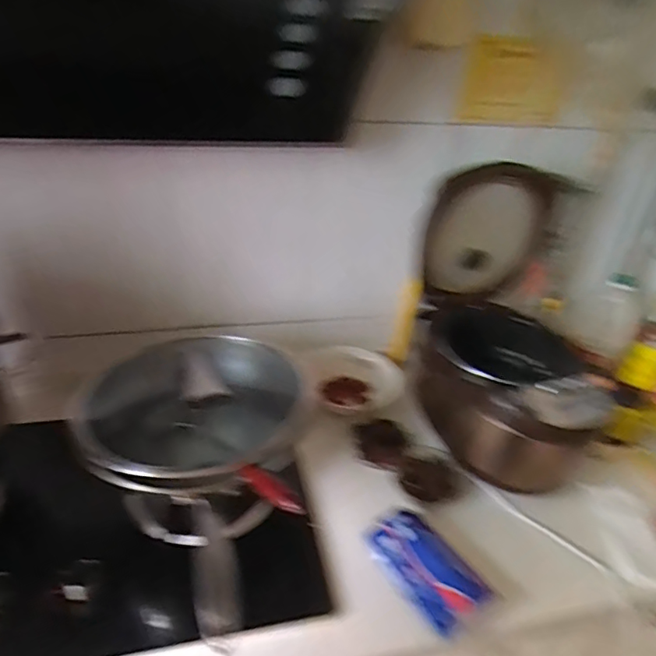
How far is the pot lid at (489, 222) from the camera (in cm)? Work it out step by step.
Edges: (488, 163), (487, 298)
Real span ≈ 24.0 cm
Span in pixels = √((488 − 487)² + (298 − 163)²) = 135 px
Focal length ≈ 510 px
Depth = focal length × real span ÷ span in pixels = 510 × 24.0 ÷ 135 = 90.7 cm
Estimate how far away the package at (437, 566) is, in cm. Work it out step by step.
Edges: (380, 518), (466, 613)
Real span ≈ 18.1 cm
Span in pixels = √((466 − 380)² + (613 − 518)²) = 128 px
Depth = focal length × real span ÷ span in pixels = 510 × 18.1 ÷ 128 = 72.1 cm
